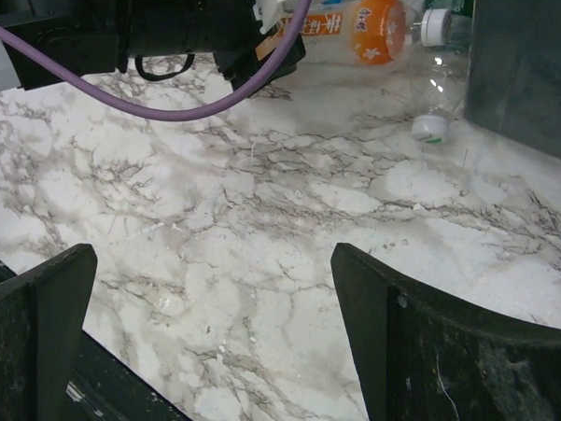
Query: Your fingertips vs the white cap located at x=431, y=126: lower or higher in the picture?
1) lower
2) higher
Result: 1)
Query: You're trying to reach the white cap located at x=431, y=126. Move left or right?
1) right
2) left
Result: 1)
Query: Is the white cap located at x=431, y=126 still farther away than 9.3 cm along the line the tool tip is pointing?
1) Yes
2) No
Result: 1)
